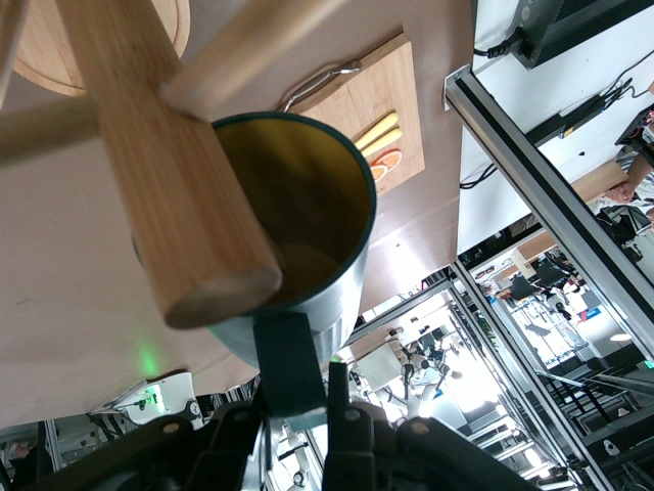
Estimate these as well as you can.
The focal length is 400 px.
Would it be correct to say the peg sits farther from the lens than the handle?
no
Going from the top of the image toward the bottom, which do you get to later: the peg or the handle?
the handle
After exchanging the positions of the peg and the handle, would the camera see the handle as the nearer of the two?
yes
